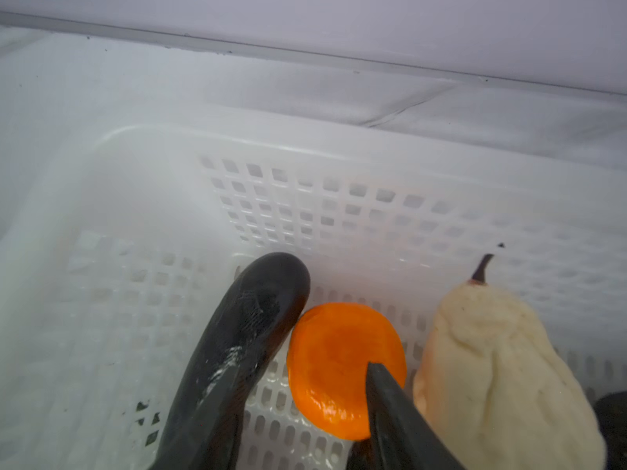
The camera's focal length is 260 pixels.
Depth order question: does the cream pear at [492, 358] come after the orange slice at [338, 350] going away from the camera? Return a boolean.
false
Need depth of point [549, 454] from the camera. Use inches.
approx. 3.7in
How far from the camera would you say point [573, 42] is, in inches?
approx. 7.4in
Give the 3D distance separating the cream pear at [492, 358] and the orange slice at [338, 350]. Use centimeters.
approx. 6.2cm
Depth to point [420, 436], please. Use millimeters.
approx. 64mm
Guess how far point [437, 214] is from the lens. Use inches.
approx. 4.1in
